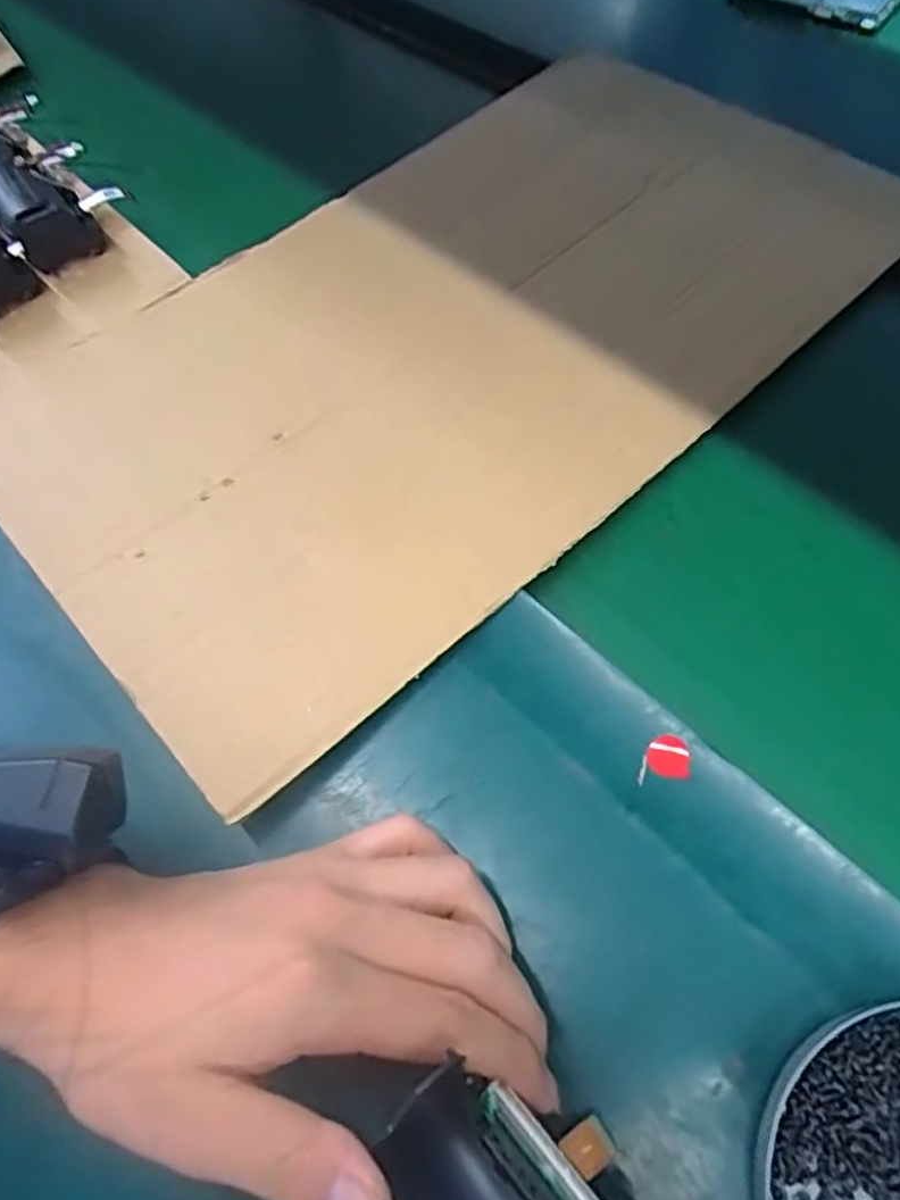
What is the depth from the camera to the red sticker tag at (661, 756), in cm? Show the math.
Opposite edges: (641, 761), (691, 761)
True size across the view ≈ 2.0 cm
Apparent size = 691 − 641 = 50 px
Focal length ≈ 770 px
Distance from the camera = focal length × true size ÷ apparent size = 770 × 2.0 ÷ 50 = 30.8 cm
